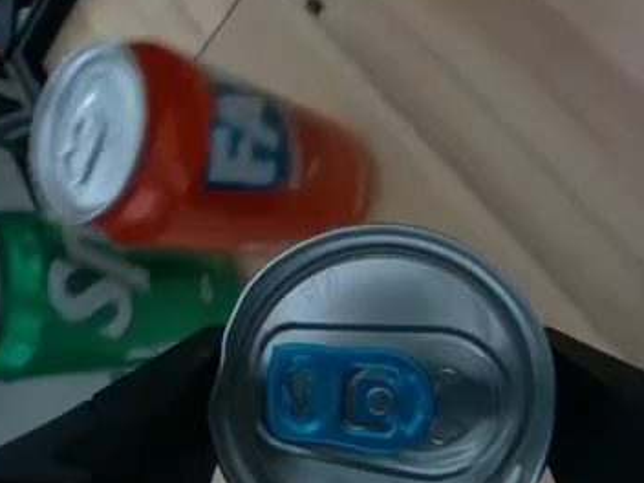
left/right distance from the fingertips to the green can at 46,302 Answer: 4.3 inches left
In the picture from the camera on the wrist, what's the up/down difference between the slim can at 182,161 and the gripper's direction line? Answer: 0.9 inches up
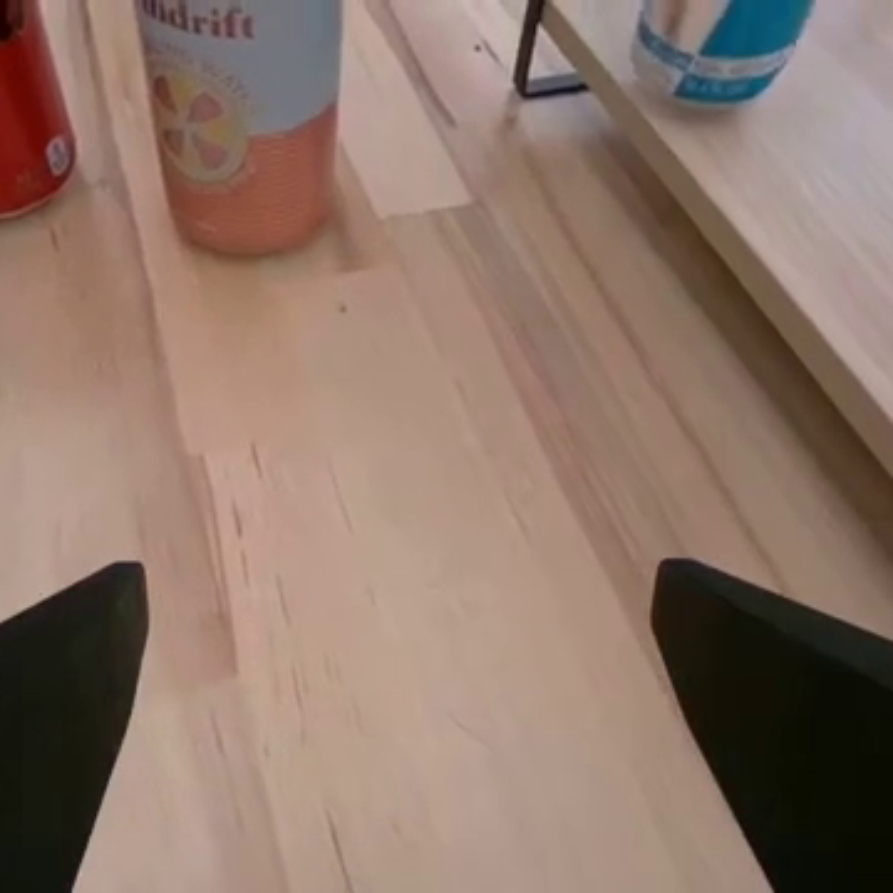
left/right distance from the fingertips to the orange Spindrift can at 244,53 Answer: 1.5 inches left
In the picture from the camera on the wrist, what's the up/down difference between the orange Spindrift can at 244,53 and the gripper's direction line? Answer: 3.3 inches up
